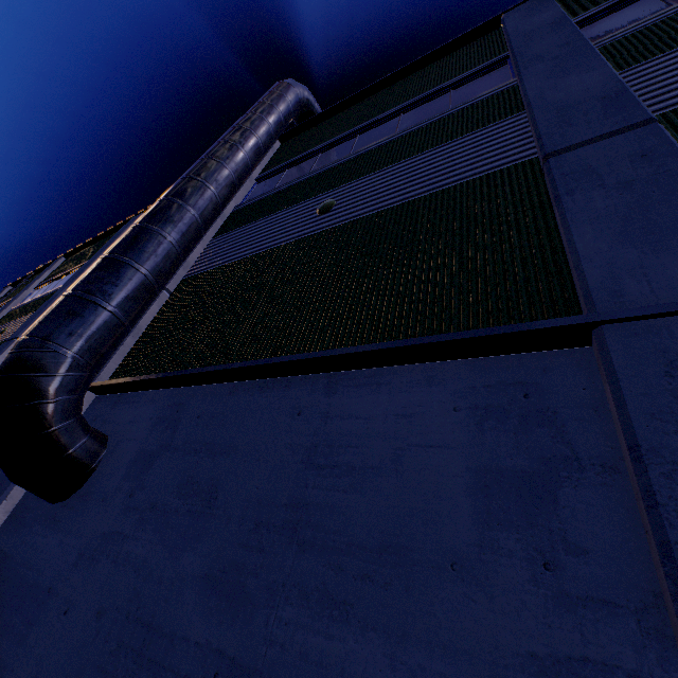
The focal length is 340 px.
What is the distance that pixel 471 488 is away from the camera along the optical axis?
2227 mm

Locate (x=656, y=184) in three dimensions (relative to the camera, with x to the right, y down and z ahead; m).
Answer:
(2.64, -1.28, 2.82)

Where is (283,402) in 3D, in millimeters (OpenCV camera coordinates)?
(-588, 667, 3586)

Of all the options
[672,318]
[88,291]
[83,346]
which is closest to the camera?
[672,318]

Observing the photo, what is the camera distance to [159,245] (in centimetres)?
568

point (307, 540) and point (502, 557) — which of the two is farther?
point (307, 540)

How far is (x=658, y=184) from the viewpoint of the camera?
2.81m

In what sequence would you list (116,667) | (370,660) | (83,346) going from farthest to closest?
(83,346) → (116,667) → (370,660)

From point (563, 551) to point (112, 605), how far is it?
142 inches

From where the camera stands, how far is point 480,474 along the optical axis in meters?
2.26

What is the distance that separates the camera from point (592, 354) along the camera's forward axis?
7.89 ft

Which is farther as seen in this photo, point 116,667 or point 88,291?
point 88,291

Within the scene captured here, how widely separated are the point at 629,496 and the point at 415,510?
1.20 m

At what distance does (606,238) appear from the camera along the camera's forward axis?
2.71 meters

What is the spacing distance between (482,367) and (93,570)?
164 inches

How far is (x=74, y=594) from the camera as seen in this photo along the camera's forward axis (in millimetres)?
3258

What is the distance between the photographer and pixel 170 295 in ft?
24.2

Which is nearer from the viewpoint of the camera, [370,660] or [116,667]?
[370,660]

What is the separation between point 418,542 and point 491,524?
0.46 metres

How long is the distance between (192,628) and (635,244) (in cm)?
439

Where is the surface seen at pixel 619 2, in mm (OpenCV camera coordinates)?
(4992, -5992, 6039)

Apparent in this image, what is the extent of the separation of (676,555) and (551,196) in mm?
3238

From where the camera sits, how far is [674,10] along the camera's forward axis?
16.1ft
